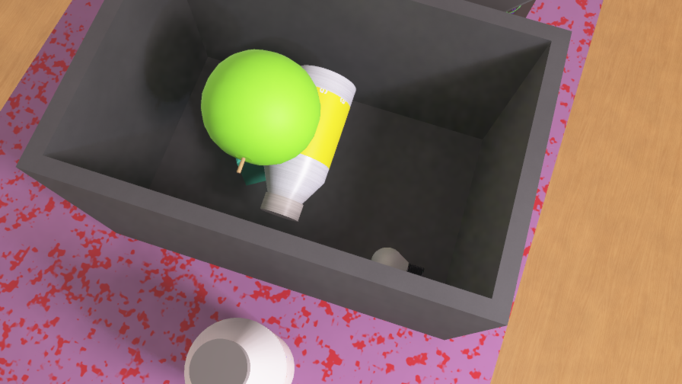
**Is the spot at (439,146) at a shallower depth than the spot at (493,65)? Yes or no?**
No

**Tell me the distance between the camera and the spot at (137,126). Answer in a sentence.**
The spot at (137,126) sits about 443 mm away.

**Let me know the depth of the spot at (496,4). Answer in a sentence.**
The depth is 434 mm.

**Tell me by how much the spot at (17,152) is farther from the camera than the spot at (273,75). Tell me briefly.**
About 172 mm.

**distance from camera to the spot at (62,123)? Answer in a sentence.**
It's 344 mm away.

